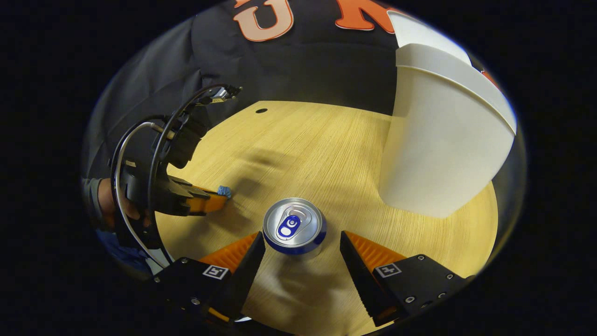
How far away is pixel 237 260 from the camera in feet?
0.283

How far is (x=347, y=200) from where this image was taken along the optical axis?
0.222 m

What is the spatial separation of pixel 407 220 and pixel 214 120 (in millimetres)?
859

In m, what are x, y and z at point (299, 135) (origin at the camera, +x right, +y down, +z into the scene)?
(0.000, -0.103, 0.359)

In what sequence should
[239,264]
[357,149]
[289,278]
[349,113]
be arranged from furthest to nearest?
[349,113] > [357,149] > [289,278] > [239,264]

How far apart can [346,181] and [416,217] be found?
147 millimetres

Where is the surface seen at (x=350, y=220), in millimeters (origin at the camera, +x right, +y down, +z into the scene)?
(74, 80, 198)

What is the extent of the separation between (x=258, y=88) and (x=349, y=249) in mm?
687

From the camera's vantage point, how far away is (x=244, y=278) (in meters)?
0.072

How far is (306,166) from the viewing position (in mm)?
281

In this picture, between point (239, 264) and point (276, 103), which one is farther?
point (276, 103)

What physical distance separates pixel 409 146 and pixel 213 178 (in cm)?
35.1

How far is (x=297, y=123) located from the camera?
39.9 cm

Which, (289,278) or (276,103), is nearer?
(289,278)

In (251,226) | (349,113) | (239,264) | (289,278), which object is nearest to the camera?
(239,264)

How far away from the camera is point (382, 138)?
0.317m

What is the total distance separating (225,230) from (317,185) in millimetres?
176

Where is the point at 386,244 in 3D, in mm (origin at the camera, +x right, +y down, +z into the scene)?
(124, 116, 161)

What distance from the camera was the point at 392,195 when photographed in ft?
0.606

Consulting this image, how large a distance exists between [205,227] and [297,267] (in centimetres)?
17.1

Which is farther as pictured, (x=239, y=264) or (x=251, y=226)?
(x=251, y=226)

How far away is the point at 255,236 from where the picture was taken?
0.132 meters

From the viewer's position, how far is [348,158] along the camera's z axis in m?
0.285
